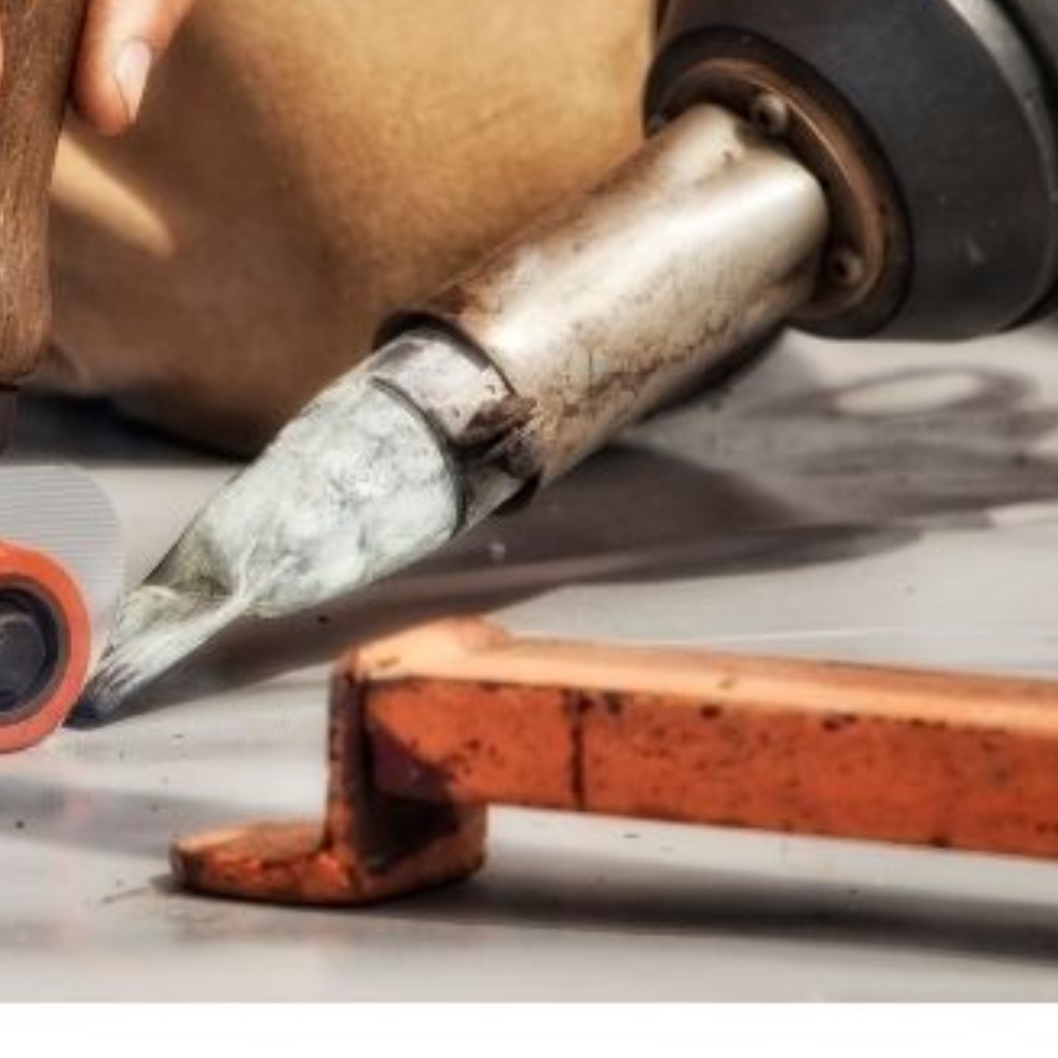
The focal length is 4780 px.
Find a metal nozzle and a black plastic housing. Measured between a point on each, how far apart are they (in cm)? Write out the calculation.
Metal nozzle: pixel (639, 286), depth ~ 80.9 cm
Black plastic housing: pixel (939, 46), depth ~ 80.5 cm
Difference in the image plane ~ 6.5 cm
Depth difference = 80.9 - 80.5 = 0.4 cm
Distance = sqrt(difference in the image plane**2 + depth difference**2) = sqrt(6.5**2 + 0.4**2) = 6.5 cm
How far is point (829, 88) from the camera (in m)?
0.815
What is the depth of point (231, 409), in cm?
96.7
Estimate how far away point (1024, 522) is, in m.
0.896
